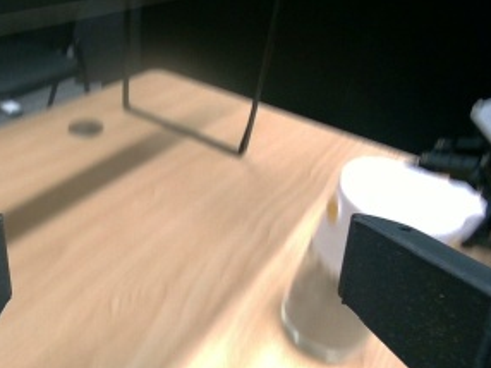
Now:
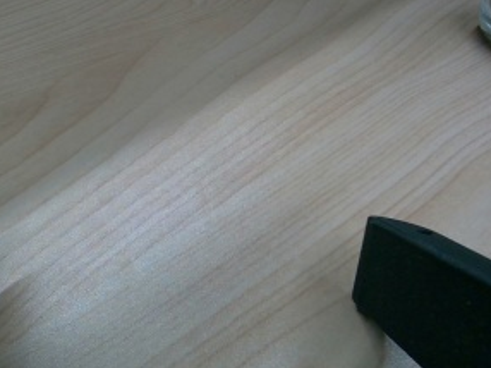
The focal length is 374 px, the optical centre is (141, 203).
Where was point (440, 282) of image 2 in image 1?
on the gripper
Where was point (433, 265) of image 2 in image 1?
on the gripper
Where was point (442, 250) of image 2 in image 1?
on the gripper
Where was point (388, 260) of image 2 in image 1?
on the gripper
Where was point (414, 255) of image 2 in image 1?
on the gripper
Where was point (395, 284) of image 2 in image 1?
on the gripper
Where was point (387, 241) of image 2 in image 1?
on the gripper
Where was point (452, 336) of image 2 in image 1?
on the gripper
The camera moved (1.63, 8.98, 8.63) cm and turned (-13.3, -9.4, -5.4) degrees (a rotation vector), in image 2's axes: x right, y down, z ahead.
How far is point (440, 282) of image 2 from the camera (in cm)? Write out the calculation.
Match in image 1: it moves with the camera, so can't triangulate
Depth ≈ 7.1 cm
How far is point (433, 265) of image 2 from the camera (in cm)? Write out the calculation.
Match in image 1: it moves with the camera, so can't triangulate
Depth ≈ 7.2 cm
